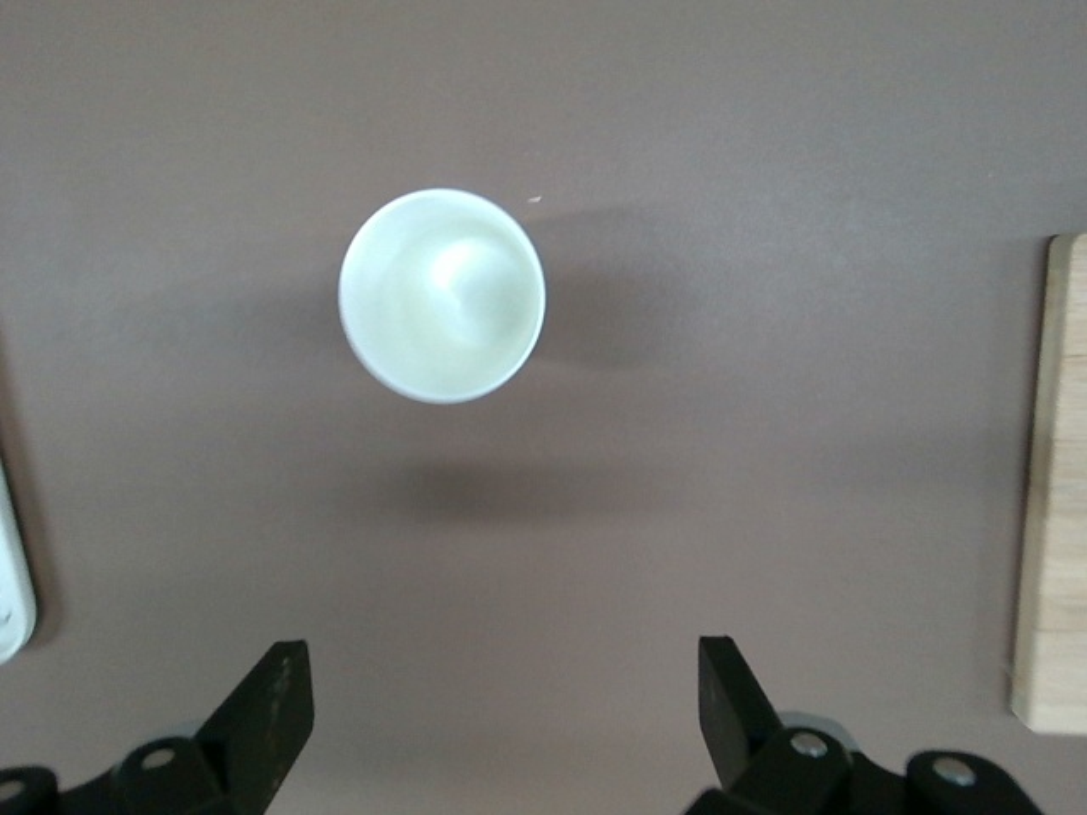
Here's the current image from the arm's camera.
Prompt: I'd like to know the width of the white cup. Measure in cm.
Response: To grasp the white cup, the gripper must open about 8 centimetres.

